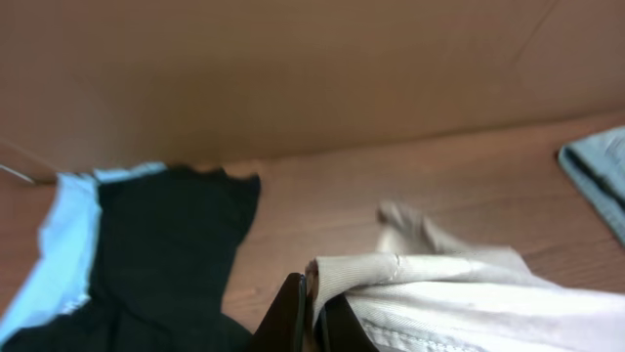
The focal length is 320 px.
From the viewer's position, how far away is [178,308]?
0.500 m

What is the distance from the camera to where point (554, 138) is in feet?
2.203

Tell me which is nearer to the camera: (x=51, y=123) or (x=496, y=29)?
(x=496, y=29)

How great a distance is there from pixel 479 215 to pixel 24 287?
2.631 ft

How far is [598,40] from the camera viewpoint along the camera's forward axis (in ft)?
1.591

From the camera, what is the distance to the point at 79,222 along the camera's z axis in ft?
1.901

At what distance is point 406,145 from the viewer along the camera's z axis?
66.9 cm

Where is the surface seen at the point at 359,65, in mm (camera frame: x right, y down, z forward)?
(65, -159, 451)

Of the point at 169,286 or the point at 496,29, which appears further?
the point at 169,286

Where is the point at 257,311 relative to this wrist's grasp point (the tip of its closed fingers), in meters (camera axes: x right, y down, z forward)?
(-0.092, 0.185, 0.420)

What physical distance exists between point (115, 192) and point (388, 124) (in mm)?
534

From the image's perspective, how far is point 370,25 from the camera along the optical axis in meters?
0.391

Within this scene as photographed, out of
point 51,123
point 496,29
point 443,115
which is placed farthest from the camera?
point 443,115

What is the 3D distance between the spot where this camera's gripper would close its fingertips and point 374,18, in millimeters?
372

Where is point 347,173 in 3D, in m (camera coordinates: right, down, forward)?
(0.066, -0.007, 0.638)

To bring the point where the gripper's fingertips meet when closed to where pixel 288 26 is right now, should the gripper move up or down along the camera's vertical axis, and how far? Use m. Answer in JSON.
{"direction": "up", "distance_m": 0.212}

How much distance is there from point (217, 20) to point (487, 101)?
495 millimetres

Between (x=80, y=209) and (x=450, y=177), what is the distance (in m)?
0.715

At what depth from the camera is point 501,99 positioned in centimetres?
59.0

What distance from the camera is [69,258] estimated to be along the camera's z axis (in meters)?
0.545

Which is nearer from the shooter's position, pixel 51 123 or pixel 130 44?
pixel 130 44

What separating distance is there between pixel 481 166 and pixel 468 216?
4.72 inches

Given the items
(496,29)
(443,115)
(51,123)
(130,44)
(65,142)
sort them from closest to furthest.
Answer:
1. (130,44)
2. (496,29)
3. (51,123)
4. (65,142)
5. (443,115)

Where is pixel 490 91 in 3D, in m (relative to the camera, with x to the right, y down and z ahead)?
(0.314, -0.153, 0.561)

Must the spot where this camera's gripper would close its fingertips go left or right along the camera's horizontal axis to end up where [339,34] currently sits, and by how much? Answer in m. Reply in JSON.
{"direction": "right", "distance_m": 0.032}

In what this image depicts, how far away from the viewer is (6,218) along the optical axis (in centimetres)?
59.5

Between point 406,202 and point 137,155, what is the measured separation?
51.4 cm
